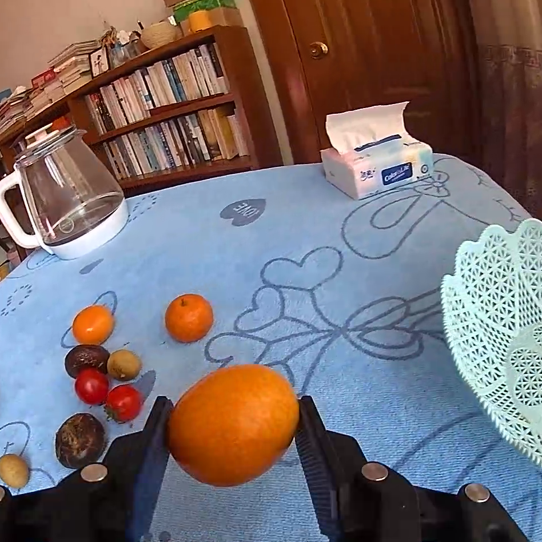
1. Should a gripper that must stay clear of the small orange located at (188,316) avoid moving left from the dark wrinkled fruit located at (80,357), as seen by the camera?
No.
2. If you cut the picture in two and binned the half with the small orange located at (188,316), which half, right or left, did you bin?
Left.
